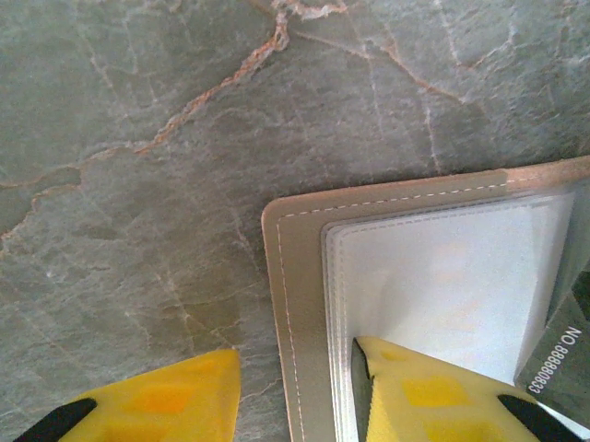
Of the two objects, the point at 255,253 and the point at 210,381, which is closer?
the point at 210,381

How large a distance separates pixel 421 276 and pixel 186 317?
2.42 inches

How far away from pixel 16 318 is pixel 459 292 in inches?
4.40

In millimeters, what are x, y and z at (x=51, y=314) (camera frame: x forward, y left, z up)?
(91, 61, -23)

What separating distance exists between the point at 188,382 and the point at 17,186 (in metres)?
0.06

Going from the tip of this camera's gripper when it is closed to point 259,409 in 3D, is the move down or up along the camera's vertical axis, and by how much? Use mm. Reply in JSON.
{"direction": "down", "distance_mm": 24}

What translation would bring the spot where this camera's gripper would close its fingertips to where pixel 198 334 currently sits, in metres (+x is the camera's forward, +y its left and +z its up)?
(0.005, 0.026, 0.004)

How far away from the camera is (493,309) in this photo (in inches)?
3.71

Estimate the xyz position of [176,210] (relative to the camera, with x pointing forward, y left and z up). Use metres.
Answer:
(0.084, 0.026, 0.003)

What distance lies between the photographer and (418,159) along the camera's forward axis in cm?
8.6

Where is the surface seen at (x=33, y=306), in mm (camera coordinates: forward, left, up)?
(89, 64, -21)

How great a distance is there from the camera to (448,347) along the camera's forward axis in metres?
0.10

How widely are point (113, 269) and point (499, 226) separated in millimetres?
93

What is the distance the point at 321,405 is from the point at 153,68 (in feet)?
0.35

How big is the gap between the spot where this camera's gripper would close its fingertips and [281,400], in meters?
0.03

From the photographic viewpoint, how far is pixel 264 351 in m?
0.10

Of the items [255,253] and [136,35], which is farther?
[255,253]

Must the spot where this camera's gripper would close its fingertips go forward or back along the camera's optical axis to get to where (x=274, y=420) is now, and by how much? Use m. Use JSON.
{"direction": "forward", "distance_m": 0.023}

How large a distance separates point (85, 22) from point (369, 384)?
89mm

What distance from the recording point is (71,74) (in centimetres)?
7.0

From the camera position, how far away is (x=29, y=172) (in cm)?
7.7

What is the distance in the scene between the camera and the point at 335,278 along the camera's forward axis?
0.09 m

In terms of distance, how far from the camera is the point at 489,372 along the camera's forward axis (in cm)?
10.4

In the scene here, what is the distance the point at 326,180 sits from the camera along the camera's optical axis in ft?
0.28
